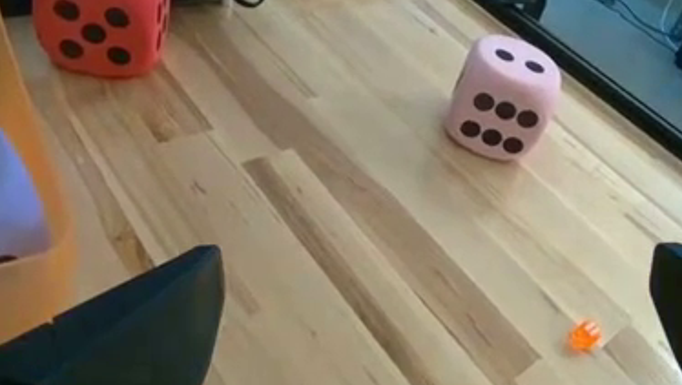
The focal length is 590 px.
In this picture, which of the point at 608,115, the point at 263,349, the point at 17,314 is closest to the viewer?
the point at 17,314

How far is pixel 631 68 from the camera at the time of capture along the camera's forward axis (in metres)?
2.632

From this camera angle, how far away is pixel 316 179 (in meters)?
0.440

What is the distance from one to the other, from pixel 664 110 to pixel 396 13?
2.219 meters

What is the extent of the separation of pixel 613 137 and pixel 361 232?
0.313 meters

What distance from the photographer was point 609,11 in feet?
9.971

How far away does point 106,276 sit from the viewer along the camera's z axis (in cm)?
34.9

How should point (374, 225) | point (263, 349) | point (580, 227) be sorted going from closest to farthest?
point (263, 349) < point (374, 225) < point (580, 227)

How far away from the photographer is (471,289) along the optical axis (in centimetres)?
39.8

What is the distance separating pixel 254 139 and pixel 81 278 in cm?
16.2

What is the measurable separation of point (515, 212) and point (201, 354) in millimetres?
399

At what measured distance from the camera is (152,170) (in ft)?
1.354

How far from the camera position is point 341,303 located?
0.369 meters

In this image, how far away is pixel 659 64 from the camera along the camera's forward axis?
271.5 cm

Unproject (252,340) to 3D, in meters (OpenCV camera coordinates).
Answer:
(-0.048, 0.082, 0.340)

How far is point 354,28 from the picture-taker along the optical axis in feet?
1.992

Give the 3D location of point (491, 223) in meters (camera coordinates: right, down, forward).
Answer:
(0.117, 0.024, 0.446)

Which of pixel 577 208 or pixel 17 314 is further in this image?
pixel 577 208

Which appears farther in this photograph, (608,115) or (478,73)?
(608,115)

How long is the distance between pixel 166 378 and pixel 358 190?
357mm

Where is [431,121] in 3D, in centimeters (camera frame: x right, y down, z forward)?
(8.2, -6.4, 52.3)

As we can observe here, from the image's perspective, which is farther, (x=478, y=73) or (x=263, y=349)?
(x=478, y=73)

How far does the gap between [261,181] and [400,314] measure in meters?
0.137
